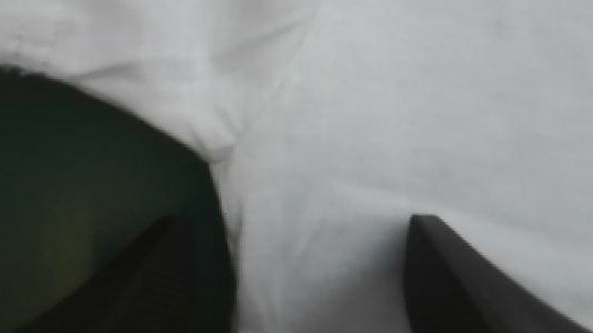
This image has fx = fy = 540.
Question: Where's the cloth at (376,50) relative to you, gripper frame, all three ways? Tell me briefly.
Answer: 17 mm to the right, 40 mm up and 22 mm forward in the gripper frame.

